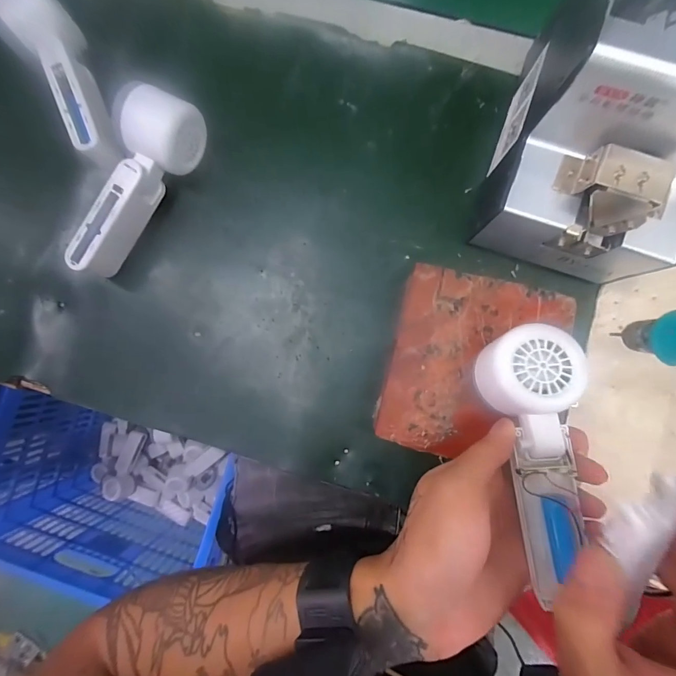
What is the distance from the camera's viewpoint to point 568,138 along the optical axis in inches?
9.55

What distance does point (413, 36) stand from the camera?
1.081 ft

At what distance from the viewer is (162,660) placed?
23.0cm

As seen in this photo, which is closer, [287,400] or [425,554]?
[425,554]

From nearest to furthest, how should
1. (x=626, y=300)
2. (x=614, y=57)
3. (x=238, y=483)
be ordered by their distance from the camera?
(x=614, y=57)
(x=626, y=300)
(x=238, y=483)

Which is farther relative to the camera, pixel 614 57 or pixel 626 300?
pixel 626 300

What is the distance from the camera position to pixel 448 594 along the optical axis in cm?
19.3

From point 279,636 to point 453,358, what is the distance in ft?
0.712

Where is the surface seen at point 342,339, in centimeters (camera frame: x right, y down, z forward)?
(0.4, 0.1, 32.3)

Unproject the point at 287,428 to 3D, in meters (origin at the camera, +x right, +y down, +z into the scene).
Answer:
(-0.046, 0.081, 0.321)

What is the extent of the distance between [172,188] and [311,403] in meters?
0.235

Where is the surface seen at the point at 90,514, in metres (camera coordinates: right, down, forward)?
(-0.540, 0.384, 0.776)

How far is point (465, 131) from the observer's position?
329 millimetres

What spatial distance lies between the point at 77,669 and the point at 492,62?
0.569m

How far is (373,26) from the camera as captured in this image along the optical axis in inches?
13.01

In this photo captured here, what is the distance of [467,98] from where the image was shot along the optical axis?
1.077 feet

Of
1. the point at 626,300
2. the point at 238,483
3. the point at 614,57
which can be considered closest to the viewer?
the point at 614,57

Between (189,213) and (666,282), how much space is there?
433 mm

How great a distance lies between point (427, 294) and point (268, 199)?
173mm

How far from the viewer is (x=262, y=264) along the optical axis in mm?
331

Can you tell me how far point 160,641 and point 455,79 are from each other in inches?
19.61

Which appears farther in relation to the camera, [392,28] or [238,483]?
[238,483]

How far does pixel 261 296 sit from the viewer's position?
1.082 feet
